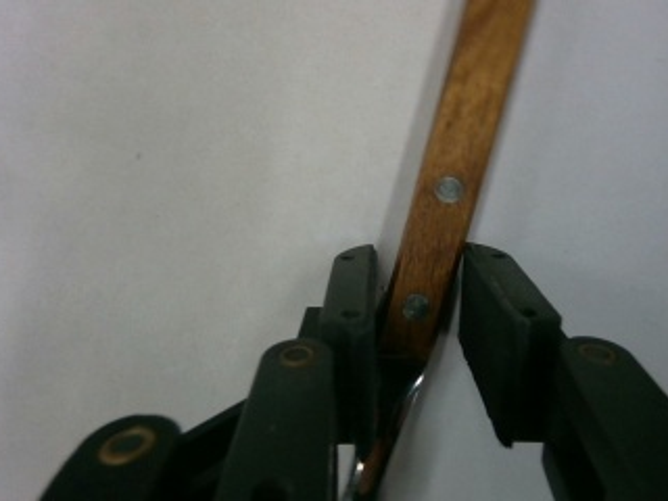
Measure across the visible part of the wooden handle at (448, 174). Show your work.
Actual size ~ 1.2 cm
Edges: (423, 167), (479, 183)
Apparent size = sqrt((479 - 423)**2 + (183 - 167)**2) = 58 px
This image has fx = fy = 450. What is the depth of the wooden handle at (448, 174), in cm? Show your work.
Depth = focal length * actual size / apparent size = 450 * 1.2 / 58 = 9.3 cm
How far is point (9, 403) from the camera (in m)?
0.11
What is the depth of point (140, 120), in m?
0.11
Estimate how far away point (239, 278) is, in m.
0.11
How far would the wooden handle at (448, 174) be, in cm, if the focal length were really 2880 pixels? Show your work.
Depth = focal length * actual size / apparent size = 2880 * 1.2 / 58 = 59.6 cm
